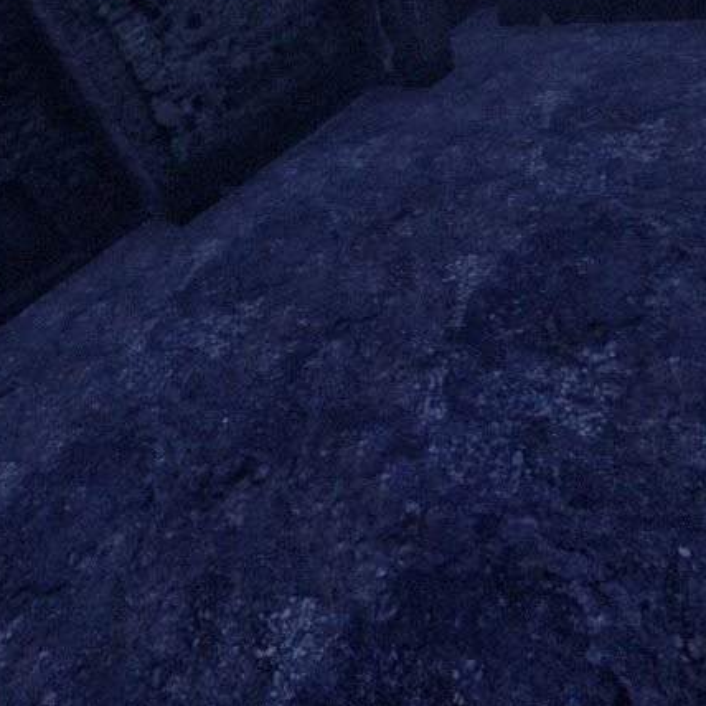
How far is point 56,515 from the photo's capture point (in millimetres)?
4311

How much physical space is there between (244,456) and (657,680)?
292 cm

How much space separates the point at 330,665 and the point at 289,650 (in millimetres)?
272

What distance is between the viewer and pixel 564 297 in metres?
4.35

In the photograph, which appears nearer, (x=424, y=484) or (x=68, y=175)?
(x=424, y=484)

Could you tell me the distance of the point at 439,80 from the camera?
26.2 feet

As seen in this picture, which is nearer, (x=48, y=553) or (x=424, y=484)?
(x=424, y=484)

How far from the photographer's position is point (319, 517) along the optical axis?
3.64 meters

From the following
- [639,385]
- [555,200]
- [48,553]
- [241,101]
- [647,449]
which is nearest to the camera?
[647,449]

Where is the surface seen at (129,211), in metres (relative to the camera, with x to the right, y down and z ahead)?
(-3.14, -1.98, 7.35)

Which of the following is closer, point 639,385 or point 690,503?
point 690,503

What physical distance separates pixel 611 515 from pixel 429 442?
1.21 meters

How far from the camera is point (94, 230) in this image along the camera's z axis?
7.09 metres

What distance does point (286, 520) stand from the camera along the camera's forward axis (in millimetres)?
3696

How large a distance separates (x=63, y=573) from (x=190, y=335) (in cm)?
240

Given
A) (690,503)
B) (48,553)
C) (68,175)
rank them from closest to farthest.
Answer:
(690,503), (48,553), (68,175)

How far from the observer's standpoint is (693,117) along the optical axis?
5524 millimetres

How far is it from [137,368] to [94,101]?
332 cm

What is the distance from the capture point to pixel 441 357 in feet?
14.1

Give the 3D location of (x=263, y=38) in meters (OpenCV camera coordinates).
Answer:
(-1.20, -4.18, 6.93)

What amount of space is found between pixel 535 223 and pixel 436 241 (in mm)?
958

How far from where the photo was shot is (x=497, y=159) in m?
6.05

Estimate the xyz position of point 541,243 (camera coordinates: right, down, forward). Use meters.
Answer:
(1.74, -1.02, 4.88)
